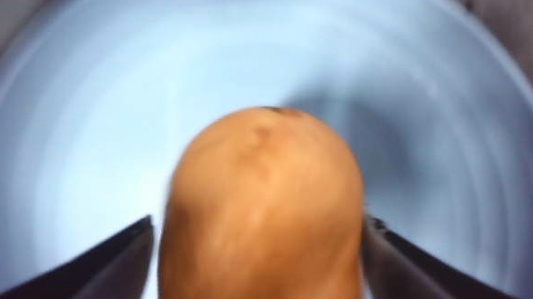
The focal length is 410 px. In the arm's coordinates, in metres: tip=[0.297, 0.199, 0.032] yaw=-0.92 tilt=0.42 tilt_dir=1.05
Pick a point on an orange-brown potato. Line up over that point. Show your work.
Orange-brown potato: at (260, 243)
Spot straight below the gripper: (257, 226)
Error right in the image ≈ 0.009 m
Error up in the image ≈ 0.005 m, ignoring height (the point only appears below the landing spot because of the viewpoint)
Image right, in the arm's axes = (cos(yaw), sin(yaw)) = (cos(-0.92), sin(-0.92)) = (0.606, -0.796)
Image up, in the arm's axes = (-sin(yaw), cos(yaw)) = (0.796, 0.606)
Move = error right × image right + error up × image up = 0.009 × (0.606, -0.796) + 0.005 × (0.796, 0.606) = (0.009, -0.004) m
Goal = tip + move = (0.297, 0.199) + (0.009, -0.004) = (0.306, 0.195) m
Length of the move = √(0.009² + (-0.004)²) = 0.010 m
Already lined up (within 0.02 m)? 0.010 < 0.02, so yes
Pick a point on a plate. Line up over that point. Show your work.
Plate: at (199, 27)
Spot straight below the gripper: (257, 226)
Error right in the image ≈ -0.024 m
Error up in the image ≈ 0.070 m
Image right, in the arm's axes = (cos(yaw), sin(yaw)) = (cos(-0.92), sin(-0.92)) = (0.606, -0.796)
Image up, in the arm's axes = (-sin(yaw), cos(yaw)) = (0.796, 0.606)
Move = error right × image right + error up × image up = -0.024 × (0.606, -0.796) + 0.070 × (0.796, 0.606) = (0.041, 0.062) m
Goal = tip + move = (0.297, 0.199) + (0.041, 0.062) = (0.338, 0.261) m
Length of the move = √(0.041² + 0.062²) = 0.074 m
Already lined up (within 0.02 m)? 0.074 ≥ 0.02, so no
